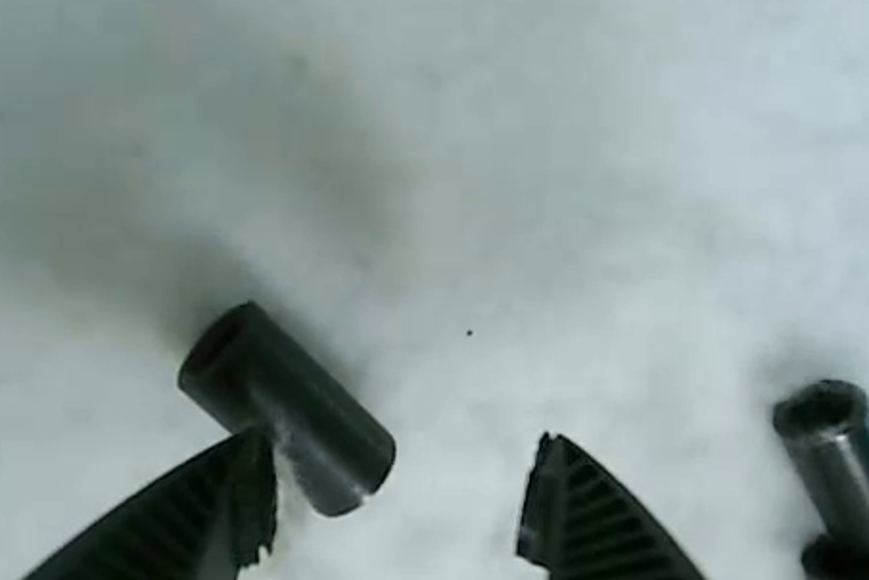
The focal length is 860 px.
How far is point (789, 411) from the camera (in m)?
0.174
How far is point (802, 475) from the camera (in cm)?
17.8
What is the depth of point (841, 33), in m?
0.165
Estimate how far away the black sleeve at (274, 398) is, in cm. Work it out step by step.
True size ≈ 3.7 cm
Endpoints: (204, 332), (374, 493)
Apparent size = √((374 − 204)² + (493 − 332)²) = 234 px
Distance from the camera = focal length × true size ÷ apparent size = 860 × 3.7 ÷ 234 = 13.6 cm
